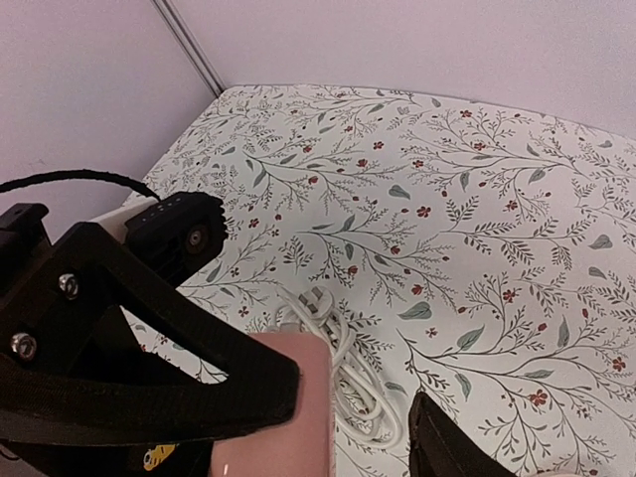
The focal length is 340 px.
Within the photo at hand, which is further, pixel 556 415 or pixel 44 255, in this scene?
pixel 556 415

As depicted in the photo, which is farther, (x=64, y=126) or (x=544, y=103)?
(x=64, y=126)

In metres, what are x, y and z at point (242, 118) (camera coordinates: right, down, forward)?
(-0.160, -0.247, 0.669)

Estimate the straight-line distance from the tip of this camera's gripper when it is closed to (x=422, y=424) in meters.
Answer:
0.030

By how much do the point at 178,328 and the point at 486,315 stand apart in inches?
11.99

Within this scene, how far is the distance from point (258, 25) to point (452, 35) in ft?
1.235

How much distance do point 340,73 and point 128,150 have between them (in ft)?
1.665

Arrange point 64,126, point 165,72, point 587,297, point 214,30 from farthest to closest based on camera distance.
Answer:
point 165,72, point 214,30, point 64,126, point 587,297

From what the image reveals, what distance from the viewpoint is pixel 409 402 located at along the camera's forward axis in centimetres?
28.0

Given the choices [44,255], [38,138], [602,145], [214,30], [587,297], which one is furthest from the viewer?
[214,30]

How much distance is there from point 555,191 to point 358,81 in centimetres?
39.5

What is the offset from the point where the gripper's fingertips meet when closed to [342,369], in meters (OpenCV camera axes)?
(0.021, 0.076, 0.219)

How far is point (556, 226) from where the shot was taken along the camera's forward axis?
0.315 metres

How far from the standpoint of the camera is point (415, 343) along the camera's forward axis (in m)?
0.310

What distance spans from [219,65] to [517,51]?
0.670m

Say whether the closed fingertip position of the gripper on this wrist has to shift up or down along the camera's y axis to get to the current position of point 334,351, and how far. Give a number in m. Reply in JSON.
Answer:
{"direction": "down", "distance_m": 0.063}

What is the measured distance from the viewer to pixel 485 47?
38.1 centimetres

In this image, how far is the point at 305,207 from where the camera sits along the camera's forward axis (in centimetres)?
46.1

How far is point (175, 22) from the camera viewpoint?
2.117 ft

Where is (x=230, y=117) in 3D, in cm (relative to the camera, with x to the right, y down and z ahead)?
(-19.5, -26.0, 69.3)

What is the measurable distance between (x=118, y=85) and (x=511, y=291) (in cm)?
81.5

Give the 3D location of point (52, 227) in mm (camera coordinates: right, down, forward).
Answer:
(-584, -21, 583)

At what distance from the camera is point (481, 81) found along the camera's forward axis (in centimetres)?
43.2

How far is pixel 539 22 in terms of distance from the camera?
0.989 ft

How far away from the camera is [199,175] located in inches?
23.86

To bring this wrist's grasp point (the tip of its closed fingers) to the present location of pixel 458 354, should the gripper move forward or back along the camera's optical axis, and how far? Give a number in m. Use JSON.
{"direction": "forward", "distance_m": 0.196}
